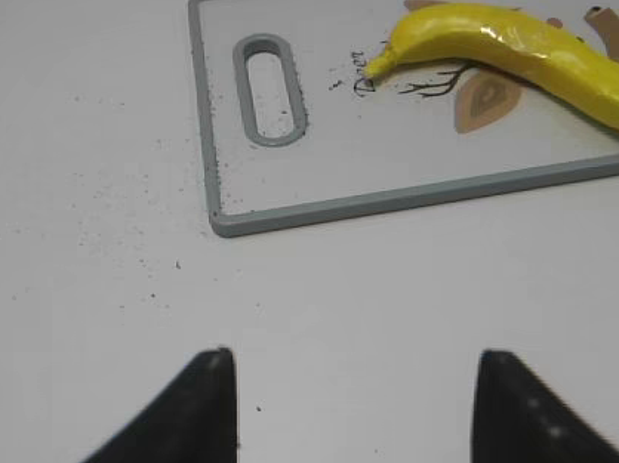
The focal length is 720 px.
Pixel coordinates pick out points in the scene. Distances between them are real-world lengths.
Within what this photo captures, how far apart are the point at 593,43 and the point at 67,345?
1.264 ft

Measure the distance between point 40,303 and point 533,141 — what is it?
30.0 centimetres

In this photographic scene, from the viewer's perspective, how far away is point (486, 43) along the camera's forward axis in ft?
1.510

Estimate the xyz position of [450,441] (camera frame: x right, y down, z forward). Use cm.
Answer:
(6.5, 9.7, 33.6)

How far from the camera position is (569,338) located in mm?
362

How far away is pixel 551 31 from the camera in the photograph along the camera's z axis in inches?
17.79

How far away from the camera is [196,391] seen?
10.1 cm

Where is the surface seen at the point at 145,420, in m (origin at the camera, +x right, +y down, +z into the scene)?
(-0.021, 0.024, 0.094)

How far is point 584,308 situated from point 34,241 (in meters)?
0.308

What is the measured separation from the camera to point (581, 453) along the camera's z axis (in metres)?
0.085

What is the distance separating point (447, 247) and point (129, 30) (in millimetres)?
301

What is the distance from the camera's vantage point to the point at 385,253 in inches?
15.86

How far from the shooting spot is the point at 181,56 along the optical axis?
20.59 inches

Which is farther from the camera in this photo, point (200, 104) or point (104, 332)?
point (200, 104)

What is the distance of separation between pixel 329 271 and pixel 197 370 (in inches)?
11.51

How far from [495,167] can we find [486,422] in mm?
336

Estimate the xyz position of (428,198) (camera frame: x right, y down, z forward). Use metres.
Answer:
(0.070, -0.019, 0.420)

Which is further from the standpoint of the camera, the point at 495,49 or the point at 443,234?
the point at 495,49

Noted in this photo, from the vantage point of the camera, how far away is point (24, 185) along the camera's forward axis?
1.504ft

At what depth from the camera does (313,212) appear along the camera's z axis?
417 mm

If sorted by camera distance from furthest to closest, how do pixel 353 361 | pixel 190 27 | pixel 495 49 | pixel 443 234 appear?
pixel 190 27 → pixel 495 49 → pixel 443 234 → pixel 353 361

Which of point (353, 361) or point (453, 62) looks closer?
point (353, 361)

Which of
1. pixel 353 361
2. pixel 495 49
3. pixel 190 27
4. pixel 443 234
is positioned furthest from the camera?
pixel 190 27
